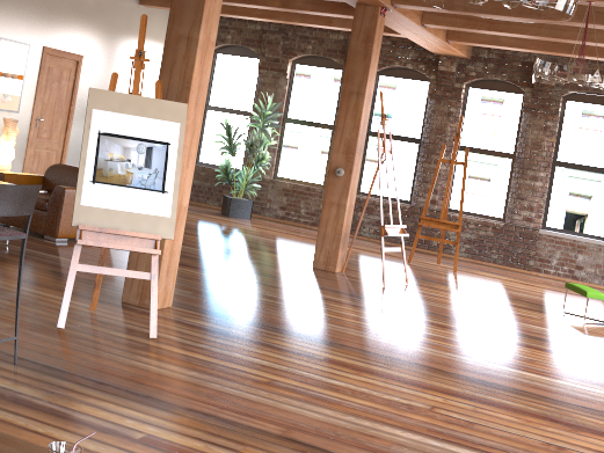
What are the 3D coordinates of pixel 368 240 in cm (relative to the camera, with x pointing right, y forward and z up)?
(105, 1673, -21)

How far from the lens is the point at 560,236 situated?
51.8ft

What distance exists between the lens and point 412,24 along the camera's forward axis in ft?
42.3

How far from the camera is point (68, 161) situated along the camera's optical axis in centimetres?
1499

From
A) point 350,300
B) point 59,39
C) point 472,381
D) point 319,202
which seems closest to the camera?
point 472,381

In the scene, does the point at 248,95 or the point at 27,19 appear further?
the point at 248,95

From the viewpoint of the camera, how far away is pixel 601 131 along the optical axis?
51.6 ft

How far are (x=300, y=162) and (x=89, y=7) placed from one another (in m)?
4.58

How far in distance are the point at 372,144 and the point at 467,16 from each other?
4.39 metres

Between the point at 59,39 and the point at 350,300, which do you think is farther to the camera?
the point at 59,39

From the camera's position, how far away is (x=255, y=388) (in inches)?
237

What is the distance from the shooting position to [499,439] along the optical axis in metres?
5.95

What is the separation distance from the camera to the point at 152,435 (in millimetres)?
4822

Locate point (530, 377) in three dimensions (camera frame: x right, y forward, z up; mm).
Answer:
(1666, 7909, -1091)

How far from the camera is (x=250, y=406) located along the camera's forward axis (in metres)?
5.64

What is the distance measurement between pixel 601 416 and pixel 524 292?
6.38 meters

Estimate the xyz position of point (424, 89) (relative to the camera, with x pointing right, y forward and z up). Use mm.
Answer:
(1965, 16568, 2197)

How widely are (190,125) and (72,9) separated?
24.2 ft

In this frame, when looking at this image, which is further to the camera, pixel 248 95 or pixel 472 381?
pixel 248 95

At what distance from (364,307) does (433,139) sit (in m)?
7.10

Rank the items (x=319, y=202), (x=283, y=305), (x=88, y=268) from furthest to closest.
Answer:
(x=319, y=202), (x=283, y=305), (x=88, y=268)

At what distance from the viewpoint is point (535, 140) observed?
15.8 meters

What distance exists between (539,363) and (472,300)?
10.2 feet
